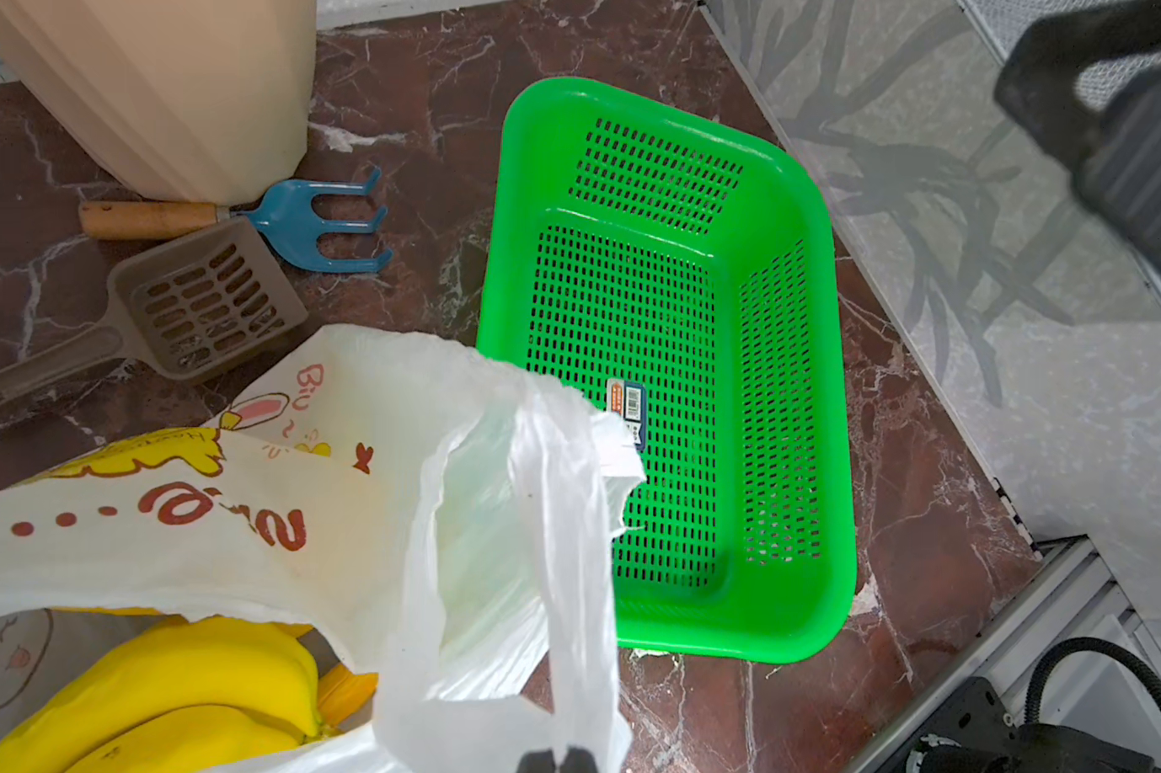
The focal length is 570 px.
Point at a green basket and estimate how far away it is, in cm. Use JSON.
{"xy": [772, 397], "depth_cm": 45.3}
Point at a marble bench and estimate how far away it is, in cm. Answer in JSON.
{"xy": [714, 746], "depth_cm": 41.5}
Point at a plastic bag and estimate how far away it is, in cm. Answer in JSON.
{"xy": [276, 499], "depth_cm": 24.1}
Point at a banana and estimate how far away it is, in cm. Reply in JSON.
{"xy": [168, 699], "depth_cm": 21.6}
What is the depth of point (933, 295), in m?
0.610
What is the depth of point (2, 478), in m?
0.338
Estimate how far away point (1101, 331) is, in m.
0.503
